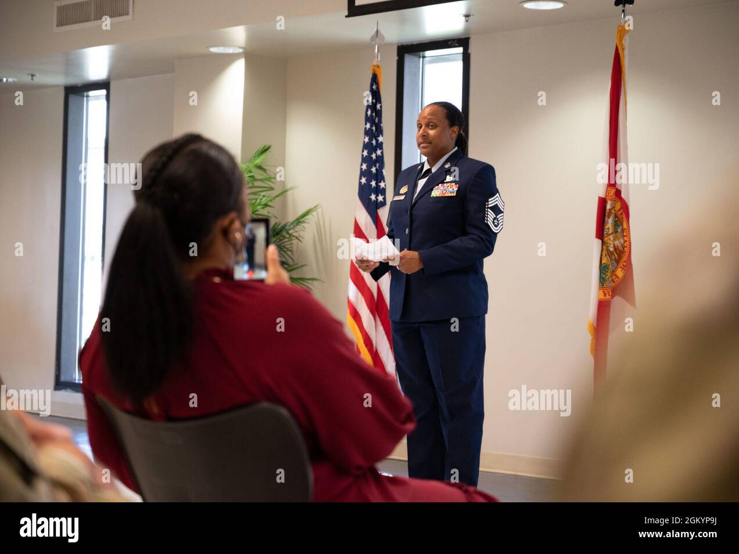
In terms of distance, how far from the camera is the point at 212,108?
5.65 meters

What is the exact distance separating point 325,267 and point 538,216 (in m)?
1.55

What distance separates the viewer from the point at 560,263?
4631 millimetres

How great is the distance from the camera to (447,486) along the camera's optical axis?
1.51 metres

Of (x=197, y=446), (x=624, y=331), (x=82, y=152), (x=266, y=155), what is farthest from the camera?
(x=82, y=152)

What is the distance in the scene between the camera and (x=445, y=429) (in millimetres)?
3303

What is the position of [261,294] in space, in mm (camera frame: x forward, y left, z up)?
(1243, 168, -27)

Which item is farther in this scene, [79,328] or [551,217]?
[79,328]

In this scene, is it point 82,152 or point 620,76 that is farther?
point 82,152

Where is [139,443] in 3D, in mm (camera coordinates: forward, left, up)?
(1290, 369, -268)

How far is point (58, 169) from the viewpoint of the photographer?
7.00 metres

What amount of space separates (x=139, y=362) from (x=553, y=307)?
3.73 m

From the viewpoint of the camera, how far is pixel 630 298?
11.7ft

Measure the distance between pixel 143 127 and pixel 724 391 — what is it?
22.0ft

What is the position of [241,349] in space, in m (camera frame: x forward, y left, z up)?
(1.21, 0.19, -0.11)

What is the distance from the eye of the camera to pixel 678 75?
4.26m

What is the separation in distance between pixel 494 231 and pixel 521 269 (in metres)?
1.48

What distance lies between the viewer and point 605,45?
448 centimetres

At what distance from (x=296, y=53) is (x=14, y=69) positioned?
2.54 metres

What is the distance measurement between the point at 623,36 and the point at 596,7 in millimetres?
545

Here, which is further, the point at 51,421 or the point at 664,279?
the point at 51,421

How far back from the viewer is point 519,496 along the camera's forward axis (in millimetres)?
4189

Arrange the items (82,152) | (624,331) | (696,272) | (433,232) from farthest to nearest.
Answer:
1. (82,152)
2. (433,232)
3. (624,331)
4. (696,272)
